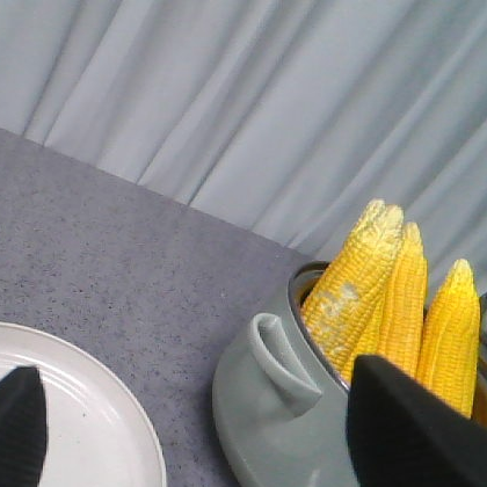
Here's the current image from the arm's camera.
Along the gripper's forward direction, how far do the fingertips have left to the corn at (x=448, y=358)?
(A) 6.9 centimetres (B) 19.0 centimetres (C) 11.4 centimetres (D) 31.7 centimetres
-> (D) 31.7 centimetres
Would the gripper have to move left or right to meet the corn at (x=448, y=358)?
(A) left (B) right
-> (B) right
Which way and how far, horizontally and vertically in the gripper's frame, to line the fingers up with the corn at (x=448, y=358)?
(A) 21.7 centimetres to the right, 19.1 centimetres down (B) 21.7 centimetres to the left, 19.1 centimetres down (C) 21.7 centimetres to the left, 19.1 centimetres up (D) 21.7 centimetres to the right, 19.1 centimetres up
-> (A) 21.7 centimetres to the right, 19.1 centimetres down
